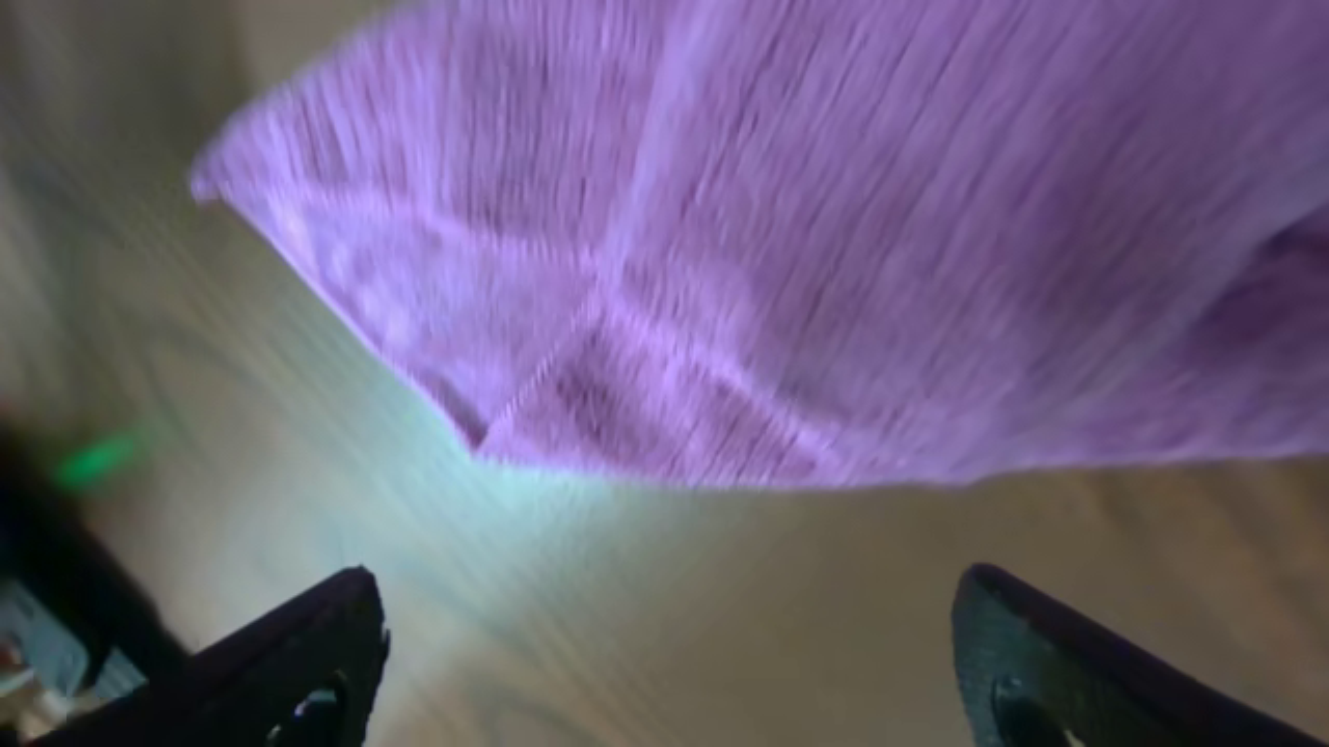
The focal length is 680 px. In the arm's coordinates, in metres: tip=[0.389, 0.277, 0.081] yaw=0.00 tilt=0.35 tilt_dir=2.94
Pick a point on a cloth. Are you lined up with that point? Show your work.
Cloth: at (833, 247)
Spot straight below the gripper: (778, 390)
Offset right in the image ≈ 0.010 m
Offset up in the image ≈ 0.038 m
Image right, in the arm's axes = (cos(yaw), sin(yaw)) = (cos(0.00), sin(0.00)) = (1.000, 0.000)
Image up, in the arm's axes = (-sin(yaw), cos(yaw)) = (0.000, 1.000)
Move = offset right × image right + offset up × image up = 0.010 × (1.000, 0.000) + 0.038 × (0.000, 1.000) = (0.010, 0.038) m
Target = tip + move = (0.389, 0.277) + (0.010, 0.038) = (0.399, 0.315) m
Distance to move = √(0.010² + 0.038²) = 0.039 m
Lined up (within 0.02 m)? 0.039 ≥ 0.02, so no
